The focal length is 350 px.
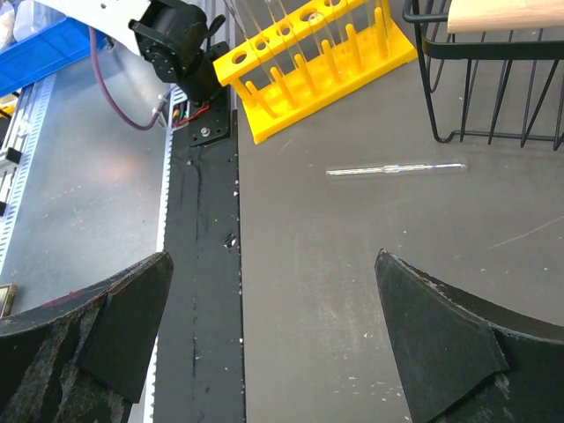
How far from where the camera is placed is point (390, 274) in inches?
5.14

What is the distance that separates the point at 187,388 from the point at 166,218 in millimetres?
224

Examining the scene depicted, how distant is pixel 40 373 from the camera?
68 millimetres

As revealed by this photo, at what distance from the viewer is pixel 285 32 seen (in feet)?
1.361

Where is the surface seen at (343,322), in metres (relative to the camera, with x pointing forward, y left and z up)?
(0.347, -0.062, -0.108)

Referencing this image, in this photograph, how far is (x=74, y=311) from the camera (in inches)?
3.28

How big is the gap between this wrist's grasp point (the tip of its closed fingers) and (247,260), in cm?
27.2

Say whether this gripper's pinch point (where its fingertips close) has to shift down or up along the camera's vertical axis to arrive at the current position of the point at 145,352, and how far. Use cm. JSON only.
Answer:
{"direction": "down", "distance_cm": 2.9}

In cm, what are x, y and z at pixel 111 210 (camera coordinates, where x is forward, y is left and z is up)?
(54.1, 26.9, 0.7)

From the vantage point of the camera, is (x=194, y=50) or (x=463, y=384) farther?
(x=194, y=50)

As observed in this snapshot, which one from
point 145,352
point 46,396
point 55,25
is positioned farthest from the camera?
point 55,25

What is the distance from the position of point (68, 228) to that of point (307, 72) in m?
0.455

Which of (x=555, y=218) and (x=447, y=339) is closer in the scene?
(x=447, y=339)

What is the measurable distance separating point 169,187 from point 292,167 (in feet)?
0.630

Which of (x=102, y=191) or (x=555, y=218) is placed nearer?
(x=555, y=218)

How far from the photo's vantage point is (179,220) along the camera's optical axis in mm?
477

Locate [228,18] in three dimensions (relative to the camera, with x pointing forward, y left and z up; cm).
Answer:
(61.4, 9.5, 35.2)

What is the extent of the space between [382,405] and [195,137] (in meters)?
0.423

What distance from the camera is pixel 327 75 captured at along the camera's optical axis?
1.498ft

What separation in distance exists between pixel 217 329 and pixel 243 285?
58 millimetres

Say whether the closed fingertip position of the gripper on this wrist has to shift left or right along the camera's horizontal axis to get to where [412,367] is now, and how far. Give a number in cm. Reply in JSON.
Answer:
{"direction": "right", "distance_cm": 4.6}

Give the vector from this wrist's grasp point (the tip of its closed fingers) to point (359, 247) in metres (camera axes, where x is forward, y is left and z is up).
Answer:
(0.220, -0.086, -0.015)

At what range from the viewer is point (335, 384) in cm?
32.8

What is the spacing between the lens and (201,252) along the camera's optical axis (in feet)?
1.457

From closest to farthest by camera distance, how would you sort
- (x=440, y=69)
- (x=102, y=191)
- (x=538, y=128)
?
(x=538, y=128) → (x=440, y=69) → (x=102, y=191)

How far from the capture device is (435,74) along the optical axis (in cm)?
41.0

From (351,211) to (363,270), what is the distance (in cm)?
6.8
